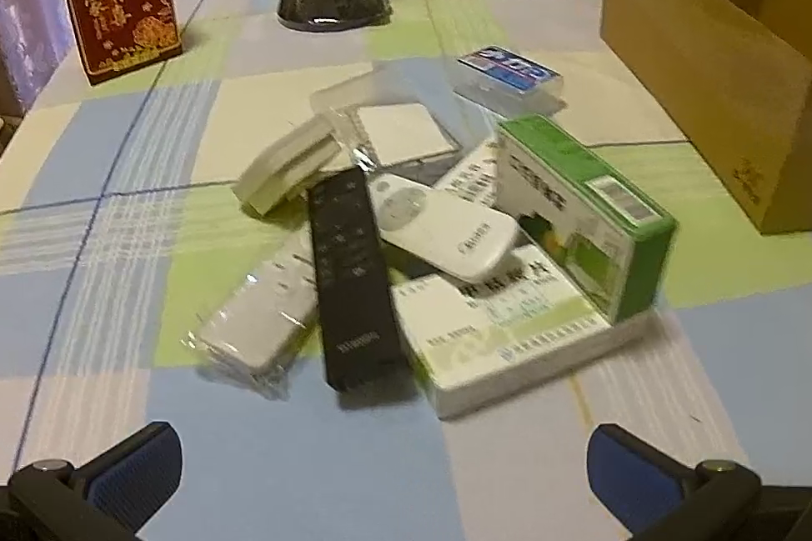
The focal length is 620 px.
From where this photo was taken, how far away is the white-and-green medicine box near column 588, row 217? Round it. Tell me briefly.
Looks like 28 centimetres.
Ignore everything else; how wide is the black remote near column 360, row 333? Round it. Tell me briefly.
Close to 4 centimetres.
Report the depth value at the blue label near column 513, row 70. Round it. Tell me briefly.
Depth: 49 centimetres.
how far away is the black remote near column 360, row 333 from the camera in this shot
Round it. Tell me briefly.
29 centimetres or so.
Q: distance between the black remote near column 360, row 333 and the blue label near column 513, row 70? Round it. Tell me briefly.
It's about 30 centimetres.
